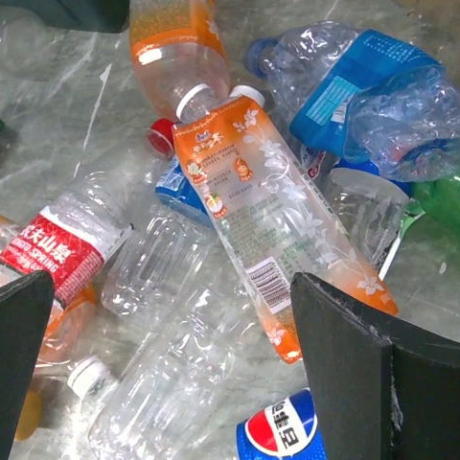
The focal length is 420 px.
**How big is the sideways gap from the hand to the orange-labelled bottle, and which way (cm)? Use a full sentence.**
The left/right gap between the gripper fingers and the orange-labelled bottle measures 5.3 centimeters right.

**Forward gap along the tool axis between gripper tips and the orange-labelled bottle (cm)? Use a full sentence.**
Only counting the approach direction, the orange-labelled bottle is forward of the fingertip plane by 9.7 centimeters.

